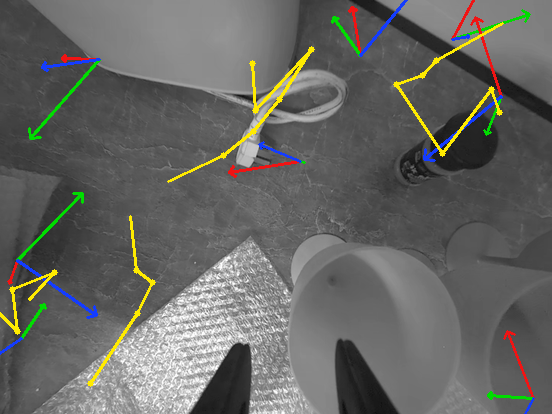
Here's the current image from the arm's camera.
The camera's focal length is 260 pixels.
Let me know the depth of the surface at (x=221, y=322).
28.4 cm
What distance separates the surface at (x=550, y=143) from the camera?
28.0 cm
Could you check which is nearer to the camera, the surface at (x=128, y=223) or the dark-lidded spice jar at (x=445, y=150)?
the dark-lidded spice jar at (x=445, y=150)
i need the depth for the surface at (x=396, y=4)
30.8 cm
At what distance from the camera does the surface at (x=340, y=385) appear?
8.6 cm
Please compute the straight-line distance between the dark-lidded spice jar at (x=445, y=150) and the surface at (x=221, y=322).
26.4 cm
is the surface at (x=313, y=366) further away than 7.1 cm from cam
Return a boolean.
true
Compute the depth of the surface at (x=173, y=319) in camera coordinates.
28.6 cm
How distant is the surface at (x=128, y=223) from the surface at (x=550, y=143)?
49.4 cm
